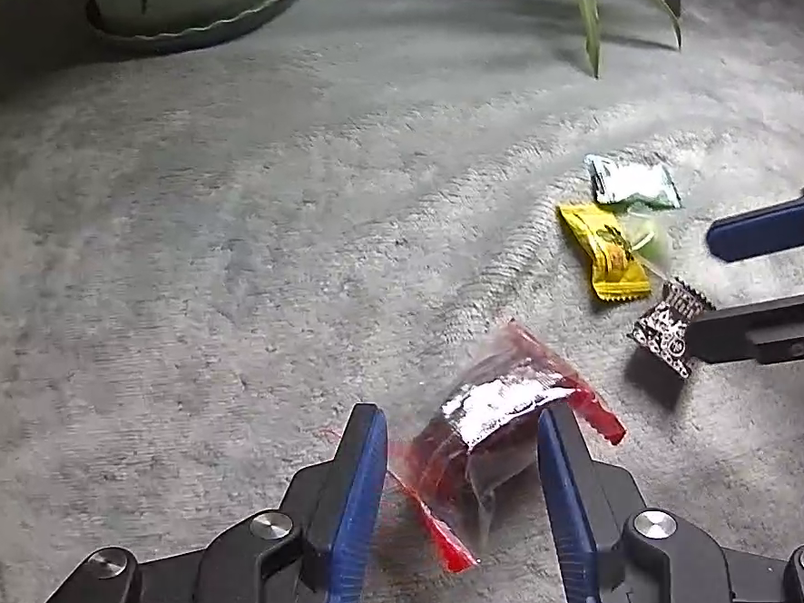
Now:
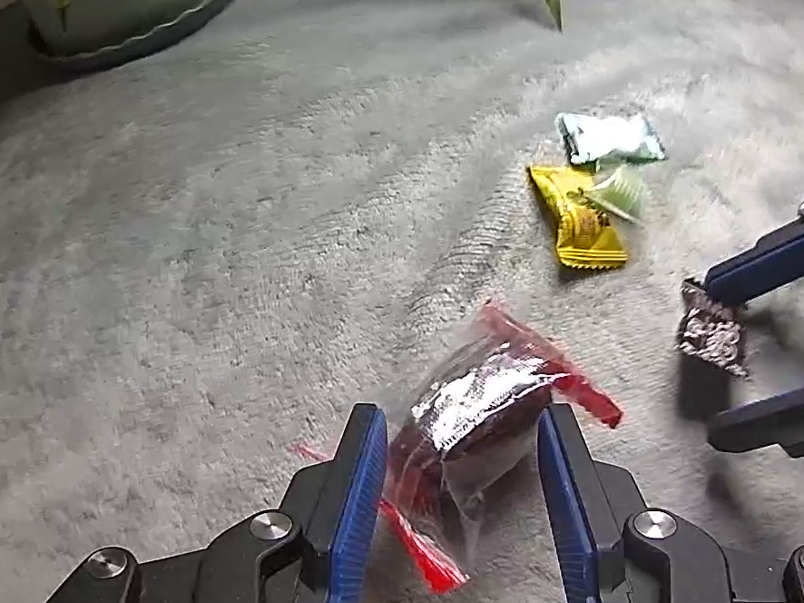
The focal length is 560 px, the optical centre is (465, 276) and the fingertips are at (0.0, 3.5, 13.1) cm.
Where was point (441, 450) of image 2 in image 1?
[468, 445]
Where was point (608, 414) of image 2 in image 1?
[613, 431]
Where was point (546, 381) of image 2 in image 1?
[563, 394]
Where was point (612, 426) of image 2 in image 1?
[616, 442]
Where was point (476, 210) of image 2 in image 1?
[507, 236]
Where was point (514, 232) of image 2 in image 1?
[538, 260]
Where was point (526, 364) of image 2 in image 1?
[547, 377]
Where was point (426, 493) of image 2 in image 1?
[449, 483]
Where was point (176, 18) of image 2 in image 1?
[236, 16]
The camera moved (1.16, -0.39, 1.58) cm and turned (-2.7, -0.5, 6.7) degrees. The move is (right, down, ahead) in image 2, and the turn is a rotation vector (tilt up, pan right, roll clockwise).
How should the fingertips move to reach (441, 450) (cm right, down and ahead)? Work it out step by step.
Match in image 1: (468, 445)
Lens distortion: small
Corrected for the turn = (468, 445) rotated by (2.7, 0.5, -6.7) degrees = (491, 415)
Shift in x = 491 - 441 = 50 px
Pixels from centre = 491 - 465 = 26 px
Depth = (focal length * move right - pixels from centre * move ahead) / shift = (560 * 1.16 - 26 * 1.58) / 50 = (649.6 - 41.08) / 50 = 608.52 / 50 = 12.2 cm
Right of the camera = (x - centre x) * depth / focal length = (441 - 465) * 12.2 / 560 = -0.5 cm
Down from the camera = (y - centre y) * depth / focal length = (450 - 276) * 12.2 / 560 = 3.8 cm
From the fingertips = (right, down, depth) - fingertips = (-0.5, 3.8, 12.2) - (0.0, 3.5, 13.1) = (-0.5, 0.3, -0.9) cm
Would the fingertips close on that exact spot? yes
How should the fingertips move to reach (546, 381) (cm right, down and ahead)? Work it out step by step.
Match in image 1: (563, 394)
Lens distortion: small
Corrected for the turn = (563, 394) rotated by (2.7, 0.5, -6.7) degrees = (579, 355)
Shift in x = 579 - 546 = 33 px
Pixels from centre = 579 - 465 = 114 px
Depth = (focal length * move right - pixels from centre * move ahead) / shift = (560 * 1.16 - 114 * 1.58) / 33 = (649.6 - 180.12) / 33 = 469.48 / 33 = 14.2 cm
Right of the camera = (x - centre x) * depth / focal length = (546 - 465) * 14.2 / 560 = 2.1 cm
Down from the camera = (y - centre y) * depth / focal length = (381 - 276) * 14.2 / 560 = 2.7 cm
From the fingertips = (right, down, depth) - fingertips = (2.1, 2.7, 14.2) - (0.0, 3.5, 13.1) = (2.1, -0.8, 1.1) cm
Would the fingertips close on that exact spot? maybe
